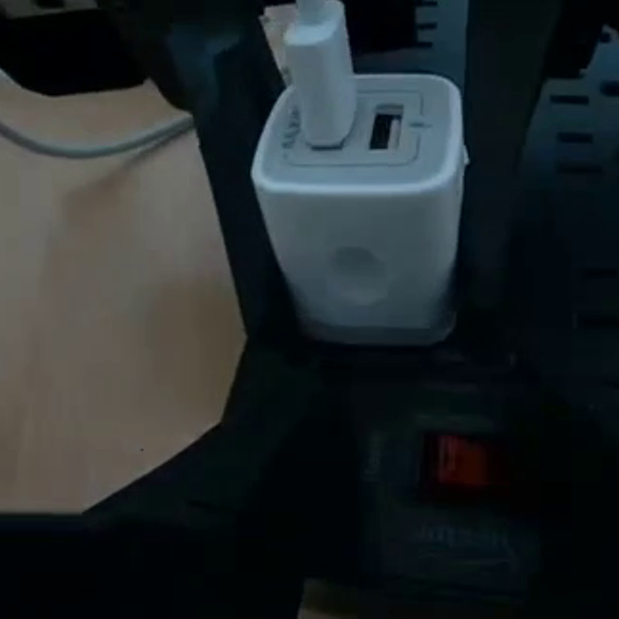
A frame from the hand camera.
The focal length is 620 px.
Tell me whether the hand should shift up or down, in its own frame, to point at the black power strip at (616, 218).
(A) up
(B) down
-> A
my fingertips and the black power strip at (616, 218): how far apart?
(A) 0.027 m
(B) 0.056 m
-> B
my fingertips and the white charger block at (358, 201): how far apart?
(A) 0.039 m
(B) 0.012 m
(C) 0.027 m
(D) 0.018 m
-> A
